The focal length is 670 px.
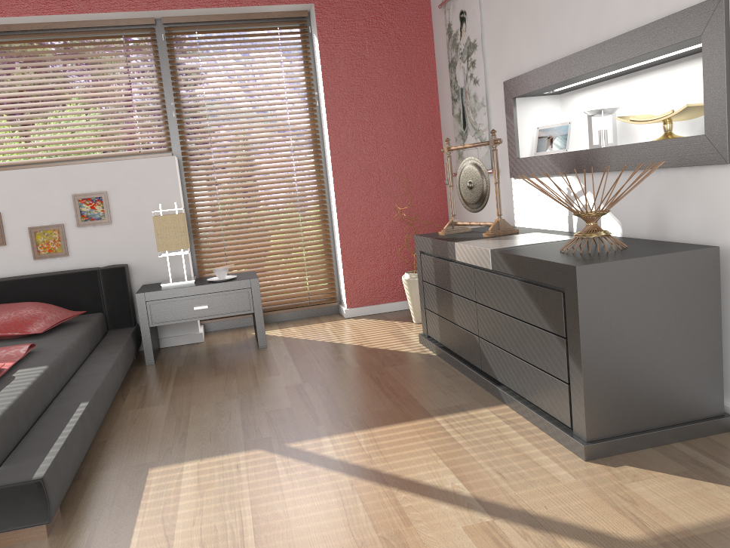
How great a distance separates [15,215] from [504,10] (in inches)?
121

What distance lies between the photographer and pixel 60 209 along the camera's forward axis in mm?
4090

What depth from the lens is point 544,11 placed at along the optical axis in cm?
309

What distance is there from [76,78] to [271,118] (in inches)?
49.5

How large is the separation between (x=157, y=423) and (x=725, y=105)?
7.98ft

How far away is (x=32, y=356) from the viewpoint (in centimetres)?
295

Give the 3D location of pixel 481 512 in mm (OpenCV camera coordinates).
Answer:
(317, 650, 1818)

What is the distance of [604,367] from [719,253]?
57 centimetres

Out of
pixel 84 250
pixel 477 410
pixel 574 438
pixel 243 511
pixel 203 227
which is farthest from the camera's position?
pixel 203 227

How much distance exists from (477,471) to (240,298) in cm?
222

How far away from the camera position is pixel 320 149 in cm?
469

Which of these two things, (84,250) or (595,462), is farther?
(84,250)

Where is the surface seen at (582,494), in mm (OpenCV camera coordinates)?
(606, 614, 1858)

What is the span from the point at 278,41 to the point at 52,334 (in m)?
2.44

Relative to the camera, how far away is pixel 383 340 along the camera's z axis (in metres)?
3.90

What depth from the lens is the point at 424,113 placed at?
462cm

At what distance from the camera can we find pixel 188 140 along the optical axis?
4528mm

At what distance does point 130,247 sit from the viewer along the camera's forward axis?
4.20 m

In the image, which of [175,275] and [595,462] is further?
[175,275]

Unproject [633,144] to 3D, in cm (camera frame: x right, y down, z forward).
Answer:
(102, -49, 253)

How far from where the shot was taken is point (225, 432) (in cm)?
265

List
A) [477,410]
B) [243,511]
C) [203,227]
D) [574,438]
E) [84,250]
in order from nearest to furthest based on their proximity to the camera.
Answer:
[243,511]
[574,438]
[477,410]
[84,250]
[203,227]

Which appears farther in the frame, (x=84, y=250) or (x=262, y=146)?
(x=262, y=146)
